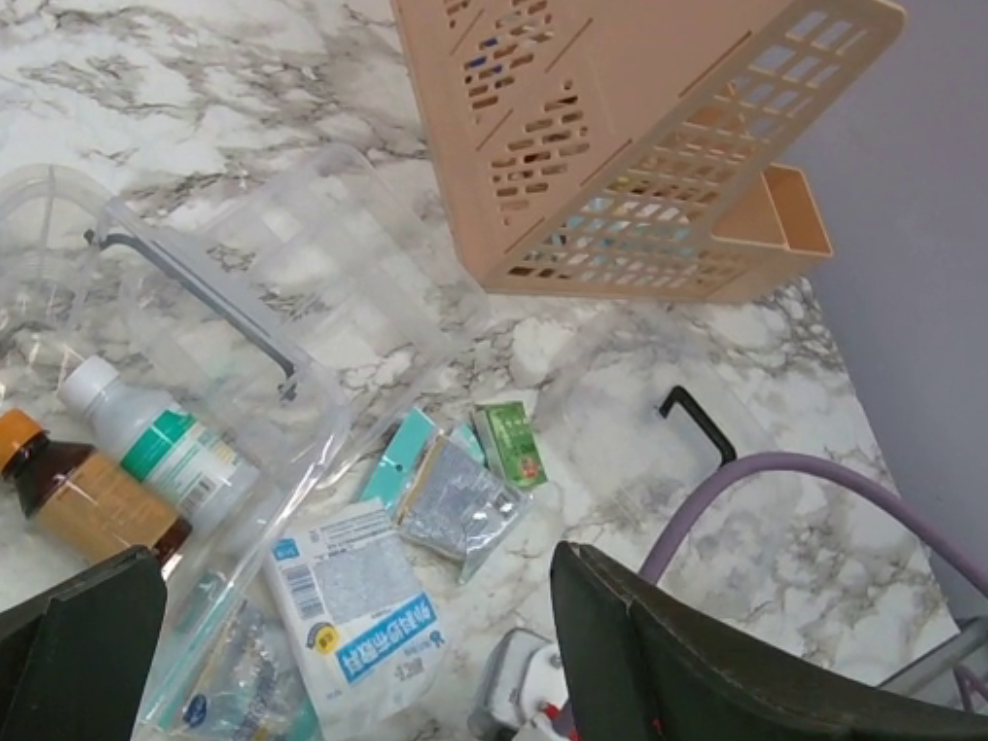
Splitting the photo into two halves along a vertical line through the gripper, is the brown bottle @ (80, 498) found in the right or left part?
left
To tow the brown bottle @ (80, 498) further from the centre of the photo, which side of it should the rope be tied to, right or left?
left
